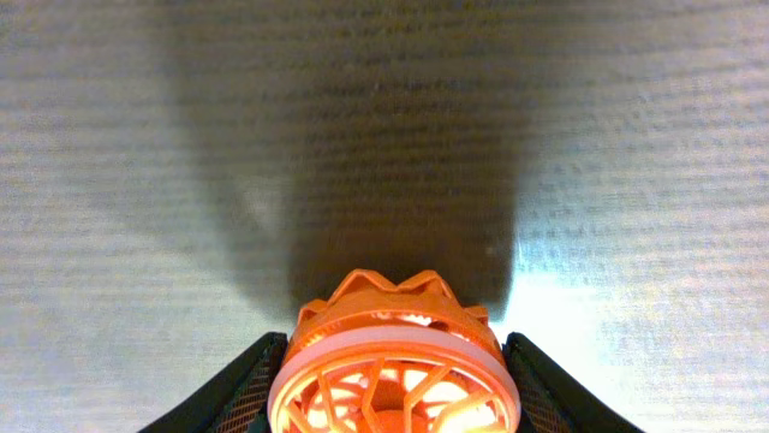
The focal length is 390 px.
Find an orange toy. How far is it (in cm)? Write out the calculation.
Location: (393, 367)
Edges: (286, 351), (500, 351)
Apparent size = 500 - 286 = 214 px
True size: about 4.2 cm
Distance from the camera = focal length * true size / apparent size = 390 * 4.2 / 214 = 7.7 cm
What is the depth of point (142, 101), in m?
0.074
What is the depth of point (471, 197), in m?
0.083
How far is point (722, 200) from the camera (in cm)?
8.2
